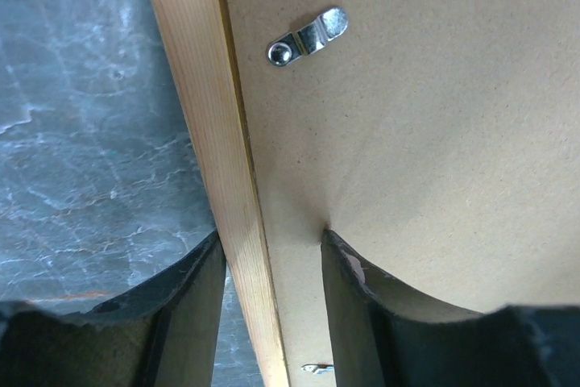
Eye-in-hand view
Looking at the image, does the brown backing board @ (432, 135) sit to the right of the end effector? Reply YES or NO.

YES

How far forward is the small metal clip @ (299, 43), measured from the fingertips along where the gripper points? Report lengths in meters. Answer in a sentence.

The along-axis distance from the fingertips to the small metal clip @ (299, 43) works out to 0.022m.

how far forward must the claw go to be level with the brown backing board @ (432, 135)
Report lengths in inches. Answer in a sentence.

Measured along the approach axis, the fingertips are short of the brown backing board @ (432, 135) by 0.8in.

